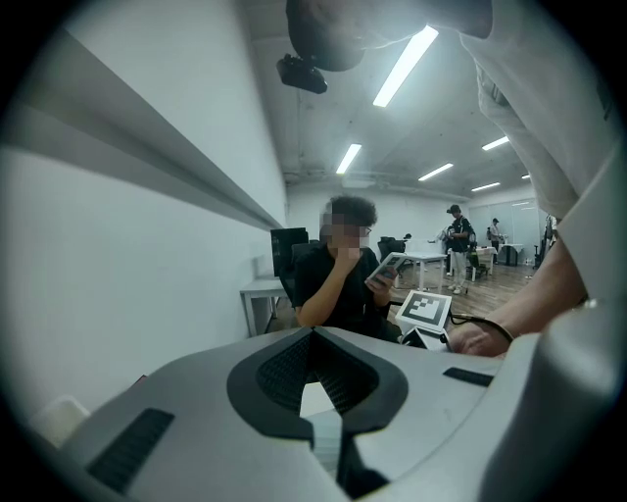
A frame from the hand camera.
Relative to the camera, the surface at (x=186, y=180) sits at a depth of 0.6 m.
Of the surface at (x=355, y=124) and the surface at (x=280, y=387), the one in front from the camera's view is the surface at (x=280, y=387).
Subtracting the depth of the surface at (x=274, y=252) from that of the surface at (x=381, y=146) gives 1.6 m.
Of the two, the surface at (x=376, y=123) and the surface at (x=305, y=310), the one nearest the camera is the surface at (x=305, y=310).
